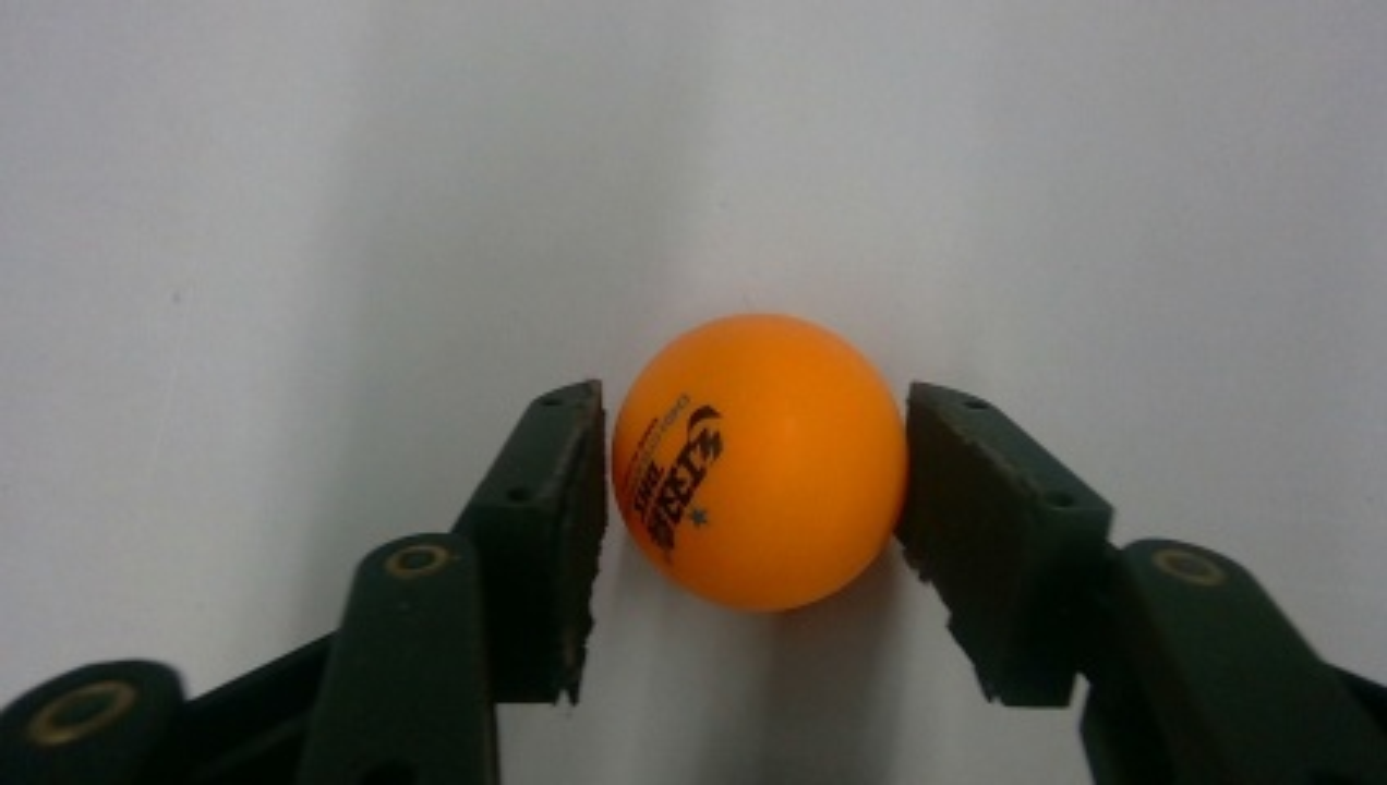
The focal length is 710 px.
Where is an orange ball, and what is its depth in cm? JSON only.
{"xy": [757, 443], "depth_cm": 7.5}
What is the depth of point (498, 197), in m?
0.134
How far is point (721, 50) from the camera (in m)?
0.132
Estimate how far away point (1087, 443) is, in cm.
11.9
